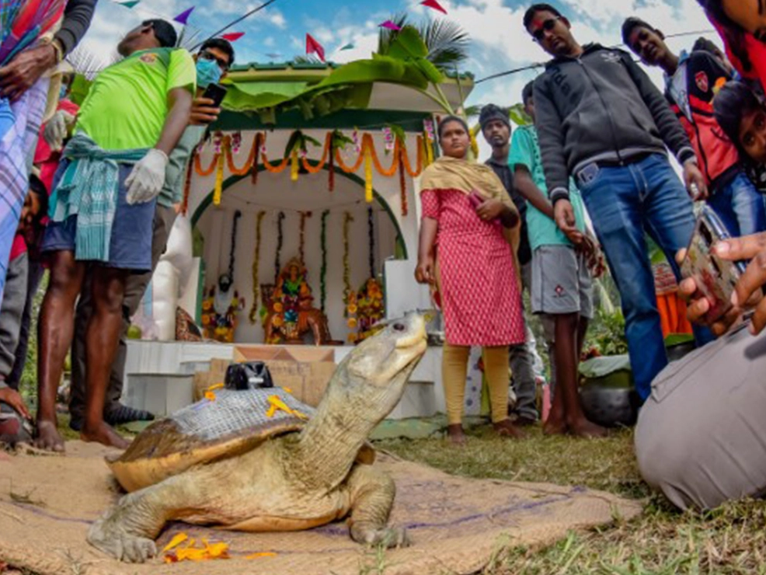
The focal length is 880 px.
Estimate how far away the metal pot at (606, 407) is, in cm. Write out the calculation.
Endpoints: (581, 402), (640, 403)
True size: about 24.9 cm
Size in pixels = sqrt((640 - 581)^2 + (403 - 402)^2) = 59 px
Distance = focal length * true size / size in pixels = 880 * 24.9 / 59 = 371.4 cm
